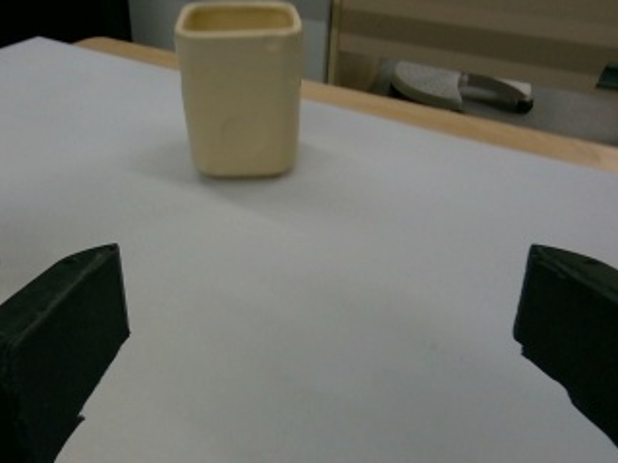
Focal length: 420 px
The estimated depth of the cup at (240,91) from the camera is 27.0 centimetres.
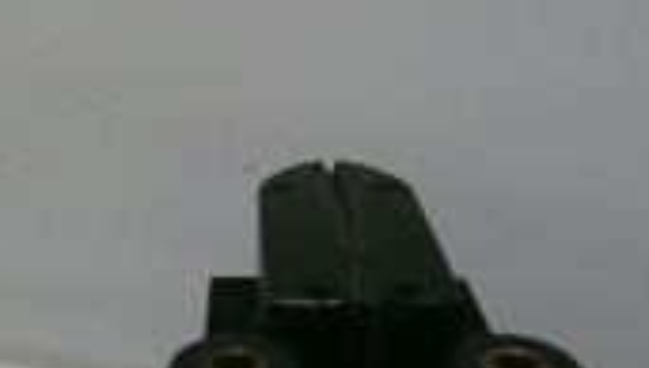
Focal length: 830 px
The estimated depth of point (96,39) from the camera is 20.7 centimetres.
